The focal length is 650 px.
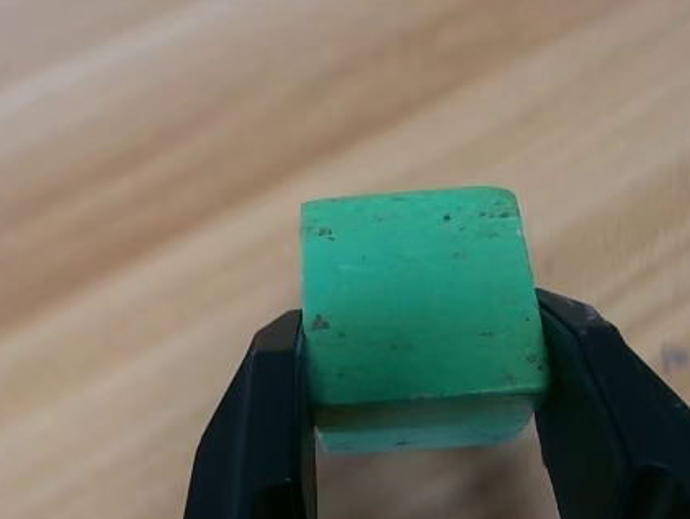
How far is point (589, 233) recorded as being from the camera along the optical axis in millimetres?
182

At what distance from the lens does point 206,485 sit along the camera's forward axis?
80 millimetres

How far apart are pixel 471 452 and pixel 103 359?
99 mm

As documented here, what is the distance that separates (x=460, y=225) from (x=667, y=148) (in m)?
0.11

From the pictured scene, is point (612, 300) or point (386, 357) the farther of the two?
point (612, 300)

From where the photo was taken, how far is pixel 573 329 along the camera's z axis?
0.10 meters

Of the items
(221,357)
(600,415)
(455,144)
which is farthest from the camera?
(455,144)

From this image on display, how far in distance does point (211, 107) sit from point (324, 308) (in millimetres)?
129

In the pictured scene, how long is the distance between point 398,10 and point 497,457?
0.518ft

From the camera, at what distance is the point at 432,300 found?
0.11 metres

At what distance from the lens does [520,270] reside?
10.9cm

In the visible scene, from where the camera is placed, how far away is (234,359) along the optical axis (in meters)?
0.17

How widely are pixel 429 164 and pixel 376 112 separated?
1.04 inches

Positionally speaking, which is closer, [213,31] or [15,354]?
[15,354]

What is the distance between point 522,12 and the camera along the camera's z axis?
228 mm

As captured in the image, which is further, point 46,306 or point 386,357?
point 46,306

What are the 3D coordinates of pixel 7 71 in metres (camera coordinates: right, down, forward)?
(-0.119, -0.067, 0.231)

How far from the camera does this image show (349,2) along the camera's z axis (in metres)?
0.24

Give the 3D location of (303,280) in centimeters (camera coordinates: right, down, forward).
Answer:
(-0.7, 0.4, 11.1)

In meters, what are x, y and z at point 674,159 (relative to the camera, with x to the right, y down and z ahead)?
(0.097, -0.029, 0.193)

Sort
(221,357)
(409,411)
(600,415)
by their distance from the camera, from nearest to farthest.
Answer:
1. (600,415)
2. (409,411)
3. (221,357)

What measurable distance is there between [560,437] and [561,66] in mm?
150

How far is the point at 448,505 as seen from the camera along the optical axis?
0.482ft
